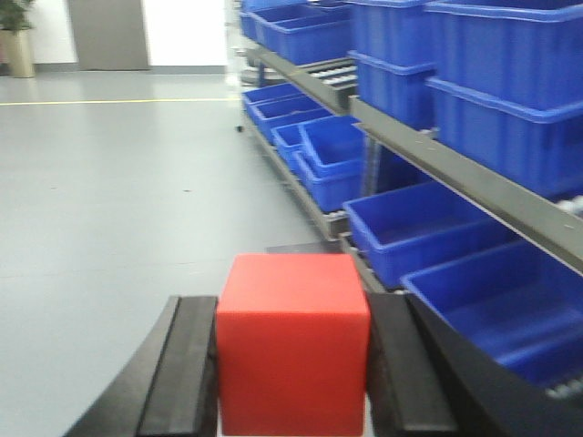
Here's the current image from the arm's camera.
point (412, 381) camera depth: 0.085 metres.
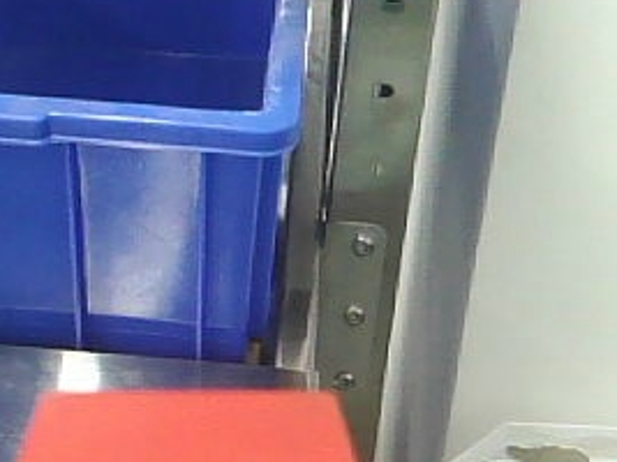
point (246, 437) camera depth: 0.109 metres.
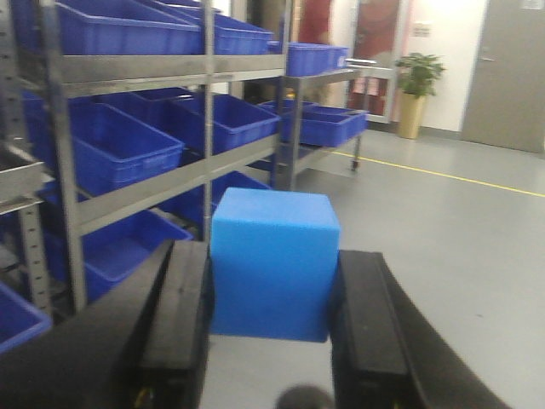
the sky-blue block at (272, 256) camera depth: 0.107 metres.
